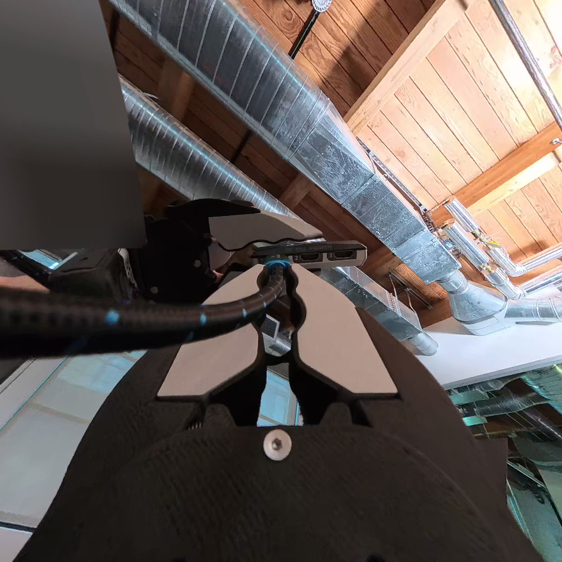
Of the two, the surface at (318, 368) and the switch at pixel (322, 246), which is closest to the camera?
[A] the surface at (318, 368) [B] the switch at pixel (322, 246)
A
For this image, determine the depth of the surface at (301, 330).
[A] 84 millimetres [B] 10 millimetres [C] 20 millimetres [D] 41 millimetres
A
Which of the surface at (461, 382) and the surface at (478, 391) is the camera farther from?
[A] the surface at (478, 391) [B] the surface at (461, 382)
A
Pick the farther one: the surface at (240, 410) or the surface at (184, 19).
[A] the surface at (184, 19) [B] the surface at (240, 410)
A
